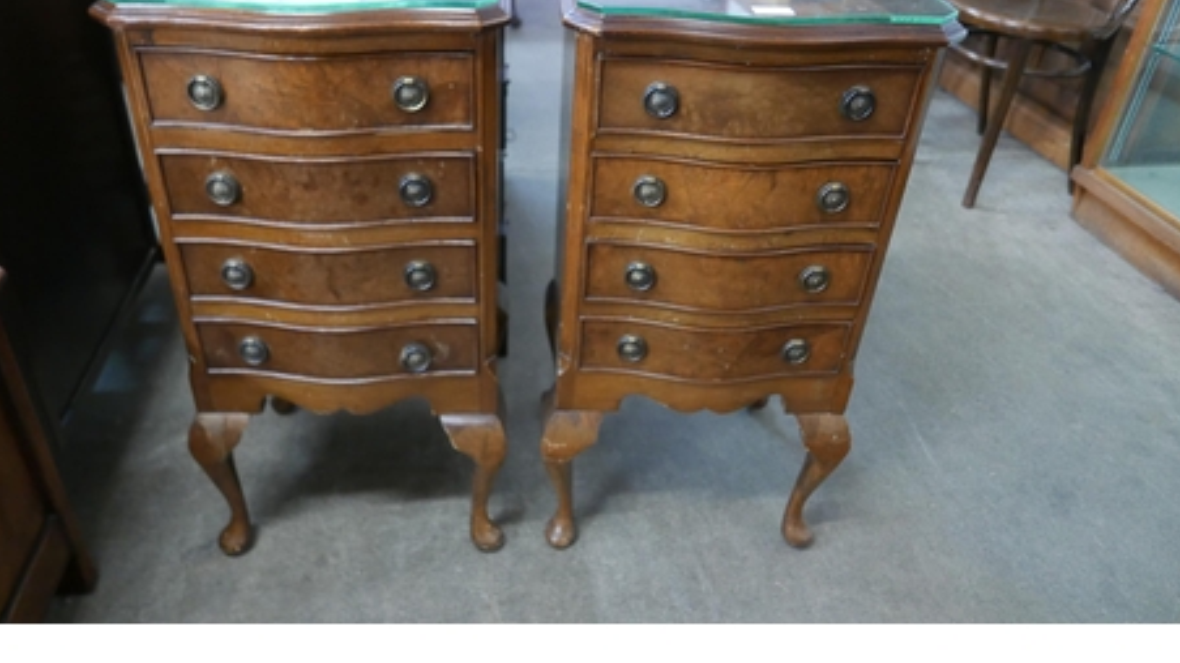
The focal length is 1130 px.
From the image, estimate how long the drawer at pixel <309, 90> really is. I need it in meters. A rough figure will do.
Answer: 0.3
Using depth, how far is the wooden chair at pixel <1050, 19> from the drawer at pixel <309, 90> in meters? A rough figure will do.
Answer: 1.8
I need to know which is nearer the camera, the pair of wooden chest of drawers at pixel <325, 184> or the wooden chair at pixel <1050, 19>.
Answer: pair of wooden chest of drawers
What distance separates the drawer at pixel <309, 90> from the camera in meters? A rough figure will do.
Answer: 1.2
